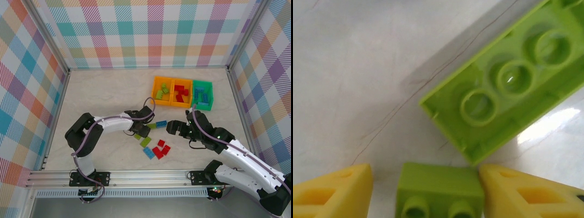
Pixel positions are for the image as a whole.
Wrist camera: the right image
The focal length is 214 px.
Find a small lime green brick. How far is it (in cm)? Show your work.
Position in the image: (440, 194)
Edges: (396, 193), (484, 193)
Apparent size = 484 - 396 = 88 px
Physical size ≈ 3.1 cm
Distance = focal length * physical size / apparent size = 214 * 3.1 / 88 = 7.5 cm
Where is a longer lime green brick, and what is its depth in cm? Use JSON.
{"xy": [508, 79], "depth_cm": 7.7}
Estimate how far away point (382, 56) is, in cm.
8.6
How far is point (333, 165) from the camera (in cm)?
9.5
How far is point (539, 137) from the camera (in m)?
0.089
